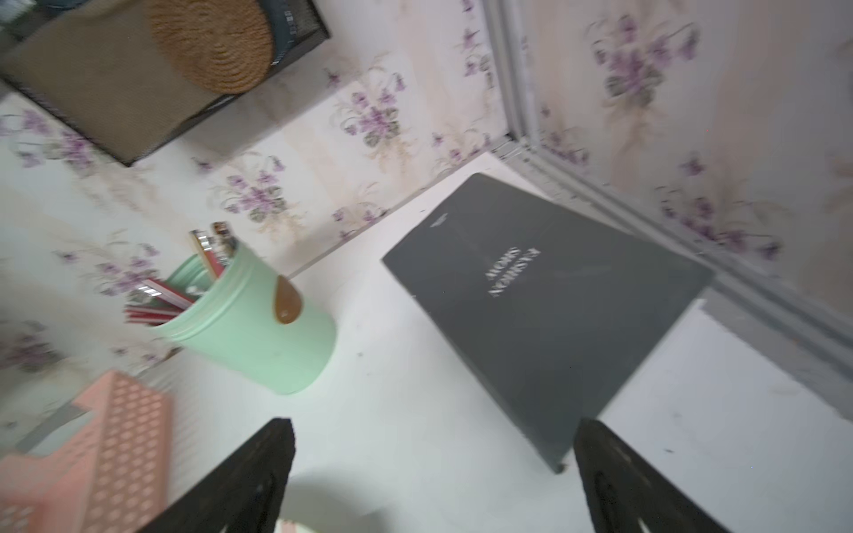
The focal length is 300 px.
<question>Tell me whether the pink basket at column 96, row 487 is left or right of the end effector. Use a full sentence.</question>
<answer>To reach the pink basket at column 96, row 487, the hand has to go left.</answer>
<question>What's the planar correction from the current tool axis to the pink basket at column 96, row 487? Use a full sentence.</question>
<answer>The alignment correction needed for the pink basket at column 96, row 487 in gripper coordinates is 12.8 inches to the left and 8.7 inches down.</answer>
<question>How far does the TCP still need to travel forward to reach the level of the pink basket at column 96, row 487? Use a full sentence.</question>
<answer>In the gripper's forward direction, the gap from the tips to the pink basket at column 96, row 487 measures 4.1 inches.</answer>
